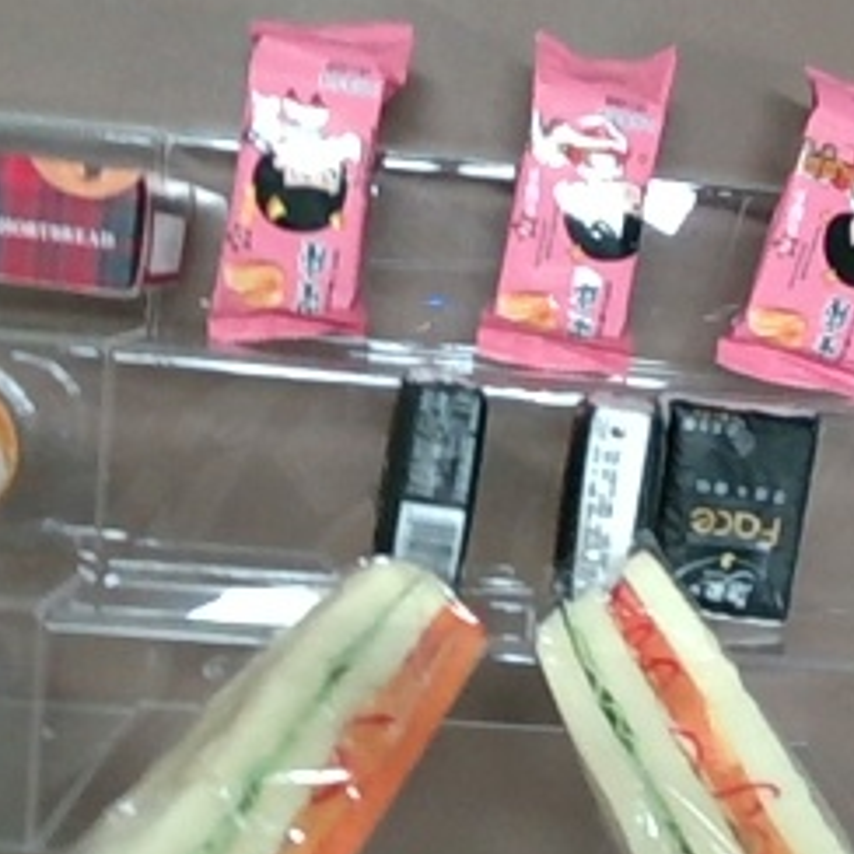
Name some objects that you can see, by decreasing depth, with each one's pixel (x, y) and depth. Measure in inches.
- pink snack packet: [586, 166]; 19.3 in
- pink snack packet: [288, 267]; 19.2 in
- small black box: [736, 484]; 17.9 in
- small black box: [607, 491]; 16.8 in
- small black box: [435, 435]; 16.5 in

